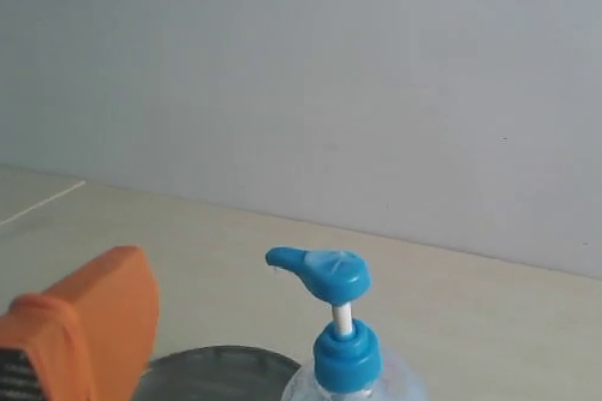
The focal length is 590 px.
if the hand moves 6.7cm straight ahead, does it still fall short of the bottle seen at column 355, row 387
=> Yes
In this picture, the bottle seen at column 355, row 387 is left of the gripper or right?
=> That's left.
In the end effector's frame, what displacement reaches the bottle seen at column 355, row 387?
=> The gripper should go 1.2cm left, 15.7cm down and 13.3cm forward.
